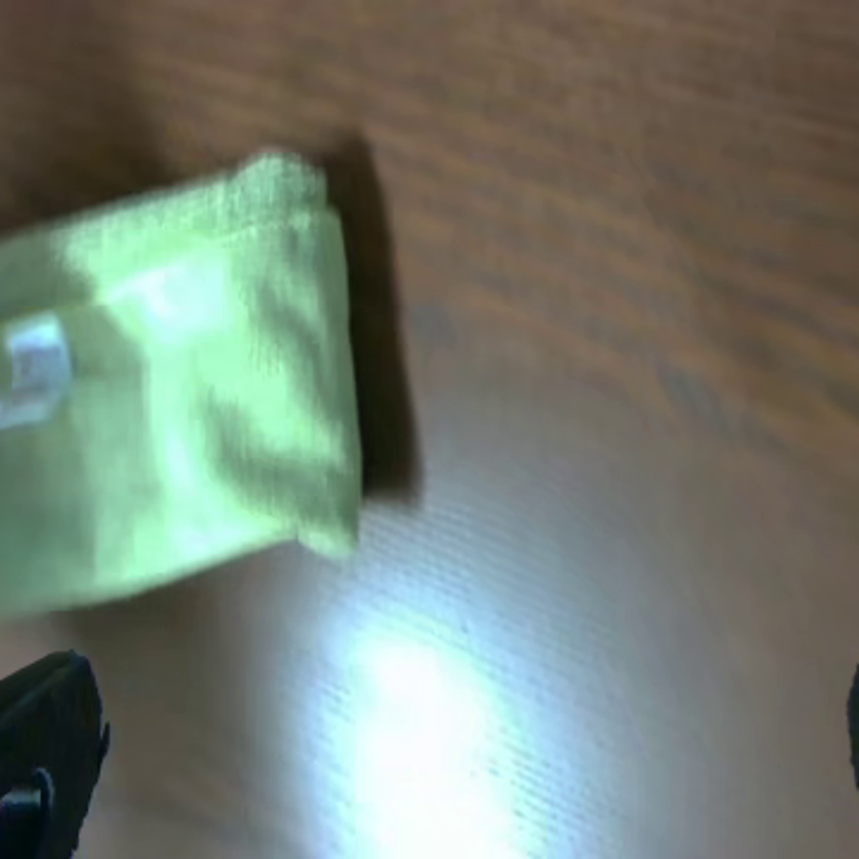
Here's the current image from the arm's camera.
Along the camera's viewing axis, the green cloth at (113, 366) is 23.6 centimetres out.
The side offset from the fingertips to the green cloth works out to 10.8 centimetres left.
